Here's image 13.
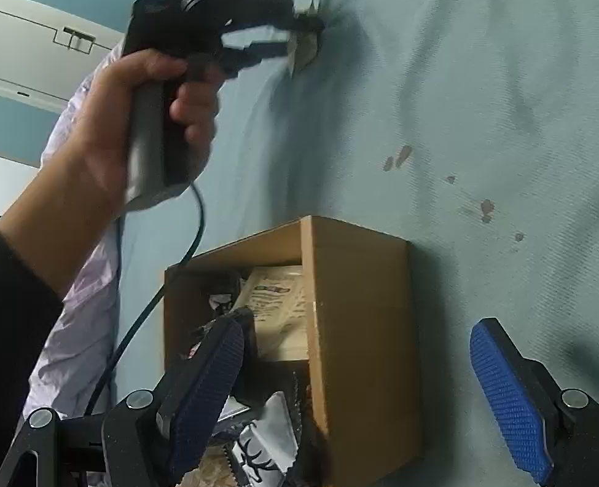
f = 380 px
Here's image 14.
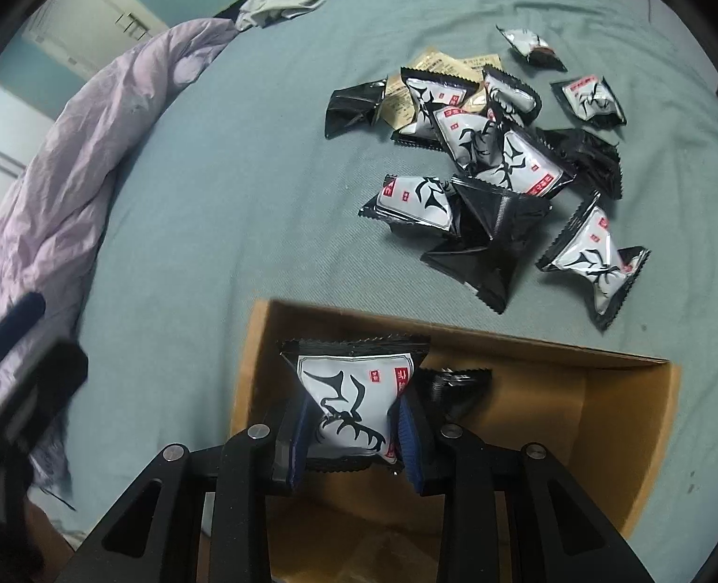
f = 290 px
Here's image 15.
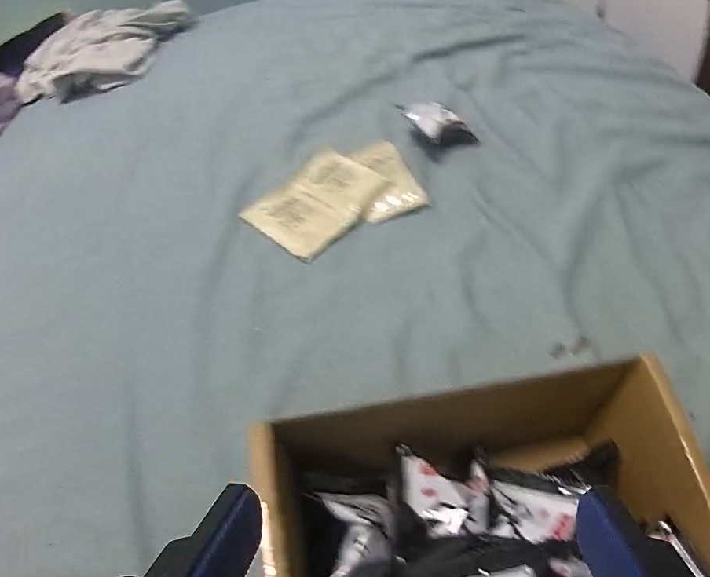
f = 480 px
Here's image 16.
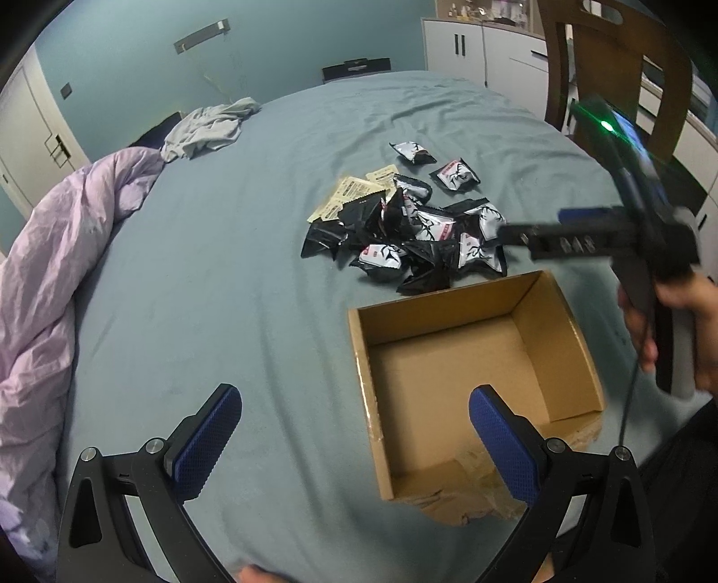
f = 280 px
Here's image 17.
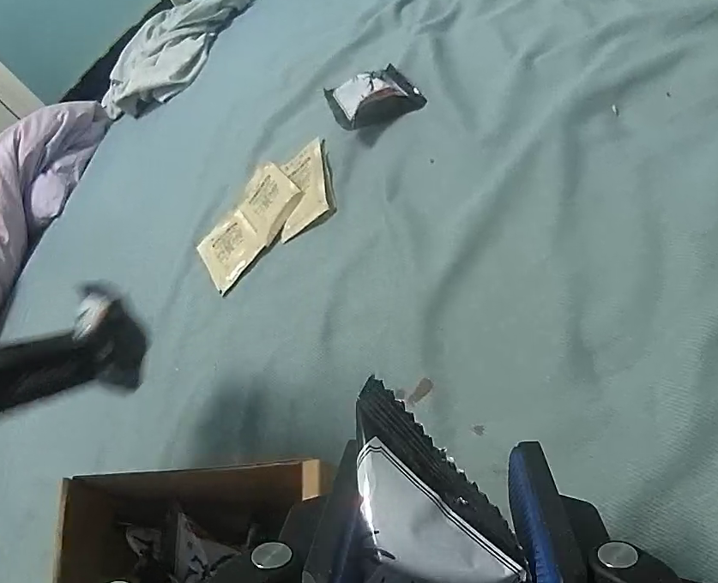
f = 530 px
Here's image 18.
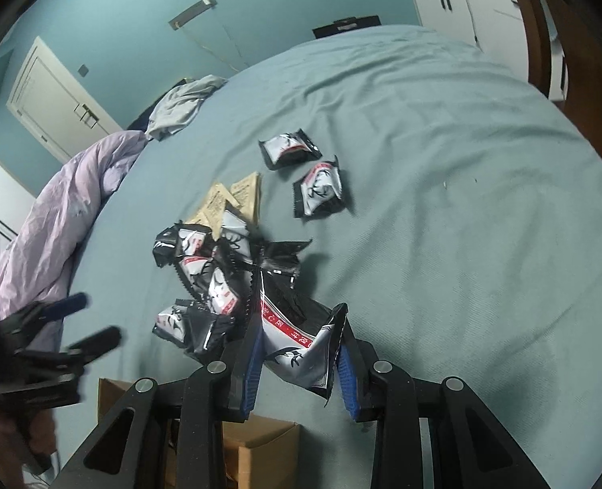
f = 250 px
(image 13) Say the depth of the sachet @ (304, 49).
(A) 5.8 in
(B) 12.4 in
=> B
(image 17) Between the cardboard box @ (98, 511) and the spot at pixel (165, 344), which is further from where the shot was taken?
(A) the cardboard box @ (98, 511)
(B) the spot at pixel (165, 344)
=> B
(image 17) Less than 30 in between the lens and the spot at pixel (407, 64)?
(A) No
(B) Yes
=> B
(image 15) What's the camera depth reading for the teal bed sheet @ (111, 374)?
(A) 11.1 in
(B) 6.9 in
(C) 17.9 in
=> A
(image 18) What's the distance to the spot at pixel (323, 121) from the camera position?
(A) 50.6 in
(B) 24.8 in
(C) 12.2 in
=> C
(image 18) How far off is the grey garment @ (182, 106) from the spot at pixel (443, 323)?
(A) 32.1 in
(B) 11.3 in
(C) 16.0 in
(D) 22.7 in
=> A
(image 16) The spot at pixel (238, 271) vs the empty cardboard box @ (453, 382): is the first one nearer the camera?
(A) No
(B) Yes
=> A
